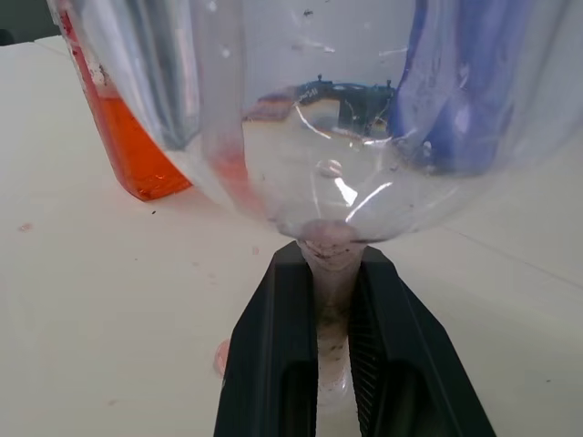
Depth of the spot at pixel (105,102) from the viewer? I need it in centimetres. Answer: Around 17.7cm
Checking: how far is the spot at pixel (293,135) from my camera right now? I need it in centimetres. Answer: Around 7.5cm
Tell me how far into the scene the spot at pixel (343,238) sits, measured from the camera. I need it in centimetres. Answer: Around 6.1cm
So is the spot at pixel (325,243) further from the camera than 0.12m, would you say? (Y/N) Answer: N
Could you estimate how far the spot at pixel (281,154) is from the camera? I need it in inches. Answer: Around 2.9in
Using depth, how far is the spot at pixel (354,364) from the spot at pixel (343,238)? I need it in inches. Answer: Around 1.1in
